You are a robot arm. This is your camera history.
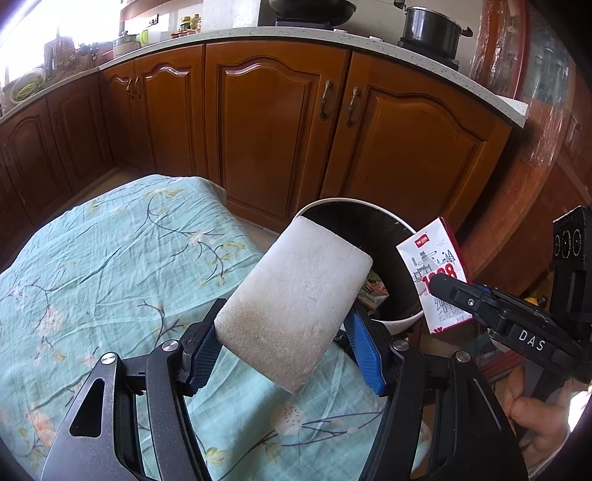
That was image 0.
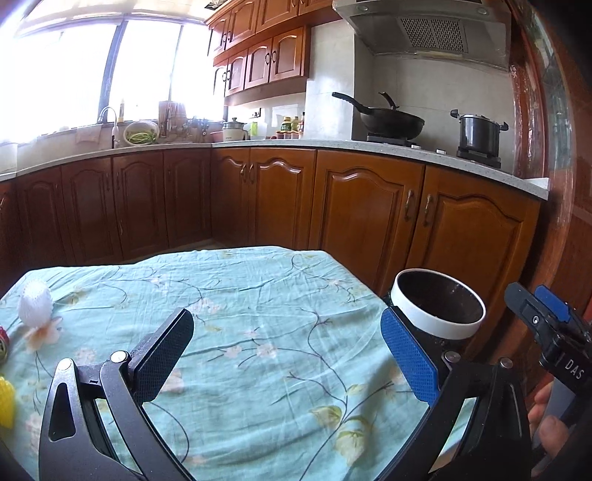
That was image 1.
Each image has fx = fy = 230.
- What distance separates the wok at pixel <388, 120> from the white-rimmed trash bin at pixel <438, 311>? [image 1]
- The estimated distance from the white-rimmed trash bin at pixel <438, 311> to the wok at pixel <388, 120> is 0.791 m.
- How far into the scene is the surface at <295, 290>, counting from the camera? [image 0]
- Along the camera's viewing axis, the surface at <295, 290> is 0.101 m out.
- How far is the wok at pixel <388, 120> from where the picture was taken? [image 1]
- The z-distance from the camera to the wok at pixel <388, 120> is 0.808 m.
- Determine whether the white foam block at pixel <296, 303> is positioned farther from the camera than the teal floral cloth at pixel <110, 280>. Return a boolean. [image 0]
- false
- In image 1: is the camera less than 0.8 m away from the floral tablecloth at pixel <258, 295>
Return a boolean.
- true
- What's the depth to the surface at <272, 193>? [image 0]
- From where the picture was taken, the surface at <272, 193> is about 0.789 m away.
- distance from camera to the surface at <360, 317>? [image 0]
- The surface at <360, 317> appears at a camera distance of 0.094 m.
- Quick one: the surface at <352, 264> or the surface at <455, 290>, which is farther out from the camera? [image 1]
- Measured from the camera, the farther of the surface at <455, 290> and the surface at <352, 264> is the surface at <352, 264>.
